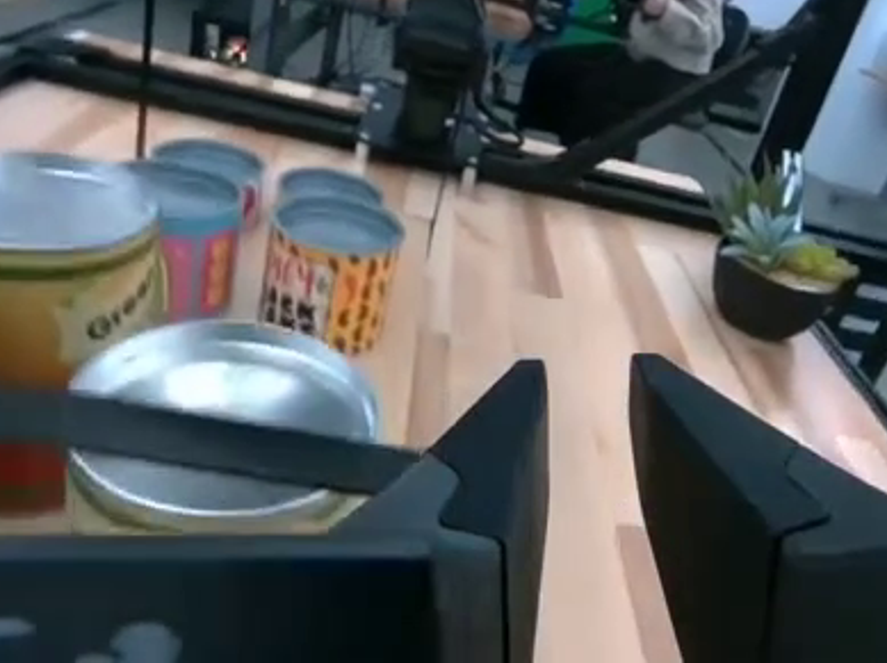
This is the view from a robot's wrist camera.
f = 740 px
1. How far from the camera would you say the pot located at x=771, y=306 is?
About 58.4cm.
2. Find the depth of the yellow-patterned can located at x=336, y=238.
Its depth is about 35.1cm.
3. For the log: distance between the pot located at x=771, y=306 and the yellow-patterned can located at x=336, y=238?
Looks like 37.2cm.
